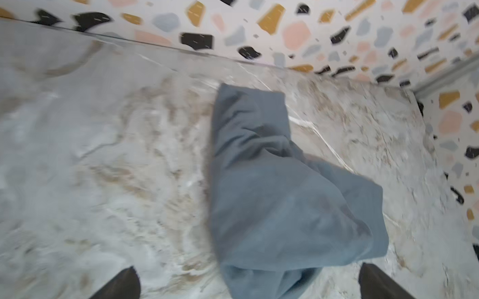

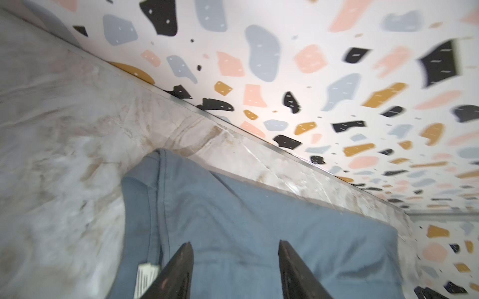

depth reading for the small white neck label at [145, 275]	0.156 m
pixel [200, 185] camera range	0.206 m
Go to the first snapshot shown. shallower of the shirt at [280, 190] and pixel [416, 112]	the shirt at [280, 190]
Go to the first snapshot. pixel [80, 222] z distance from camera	0.254 m
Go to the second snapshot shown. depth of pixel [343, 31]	0.146 m
